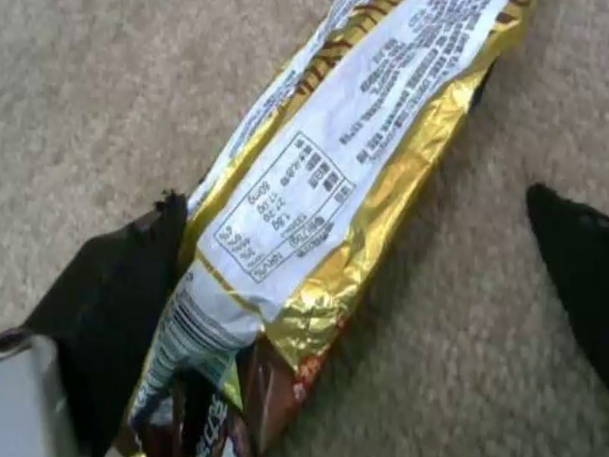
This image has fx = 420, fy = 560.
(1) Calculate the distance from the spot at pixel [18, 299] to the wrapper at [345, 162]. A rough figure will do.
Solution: around 14 cm
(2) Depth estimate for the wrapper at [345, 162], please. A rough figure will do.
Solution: around 12 cm
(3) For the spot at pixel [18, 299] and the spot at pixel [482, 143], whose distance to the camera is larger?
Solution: the spot at pixel [18, 299]
